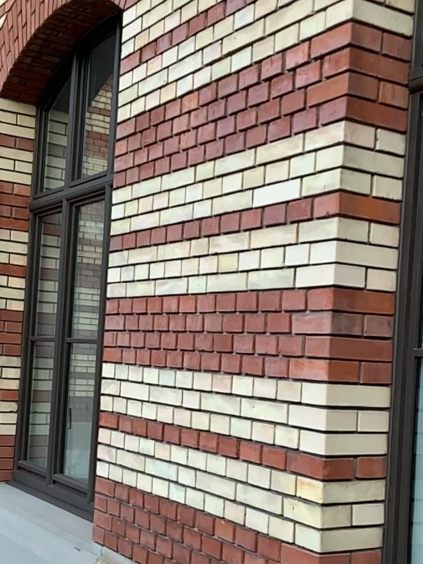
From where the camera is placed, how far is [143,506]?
3517 millimetres

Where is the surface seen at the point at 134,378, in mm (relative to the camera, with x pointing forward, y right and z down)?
(3625, -312, 393)

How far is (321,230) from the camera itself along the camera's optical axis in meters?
2.73

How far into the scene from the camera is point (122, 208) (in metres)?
3.81

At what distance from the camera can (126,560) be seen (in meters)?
3.62

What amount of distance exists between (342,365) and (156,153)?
4.53ft

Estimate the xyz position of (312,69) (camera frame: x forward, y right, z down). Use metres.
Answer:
(2.82, 0.31, -0.65)

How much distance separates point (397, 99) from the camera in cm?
275

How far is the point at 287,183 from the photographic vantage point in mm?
2869

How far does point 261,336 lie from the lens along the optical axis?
2921 mm

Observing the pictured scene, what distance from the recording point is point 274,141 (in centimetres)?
295

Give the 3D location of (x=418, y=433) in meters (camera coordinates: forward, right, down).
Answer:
(2.90, 0.67, 0.49)

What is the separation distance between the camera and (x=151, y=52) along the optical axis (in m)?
3.77
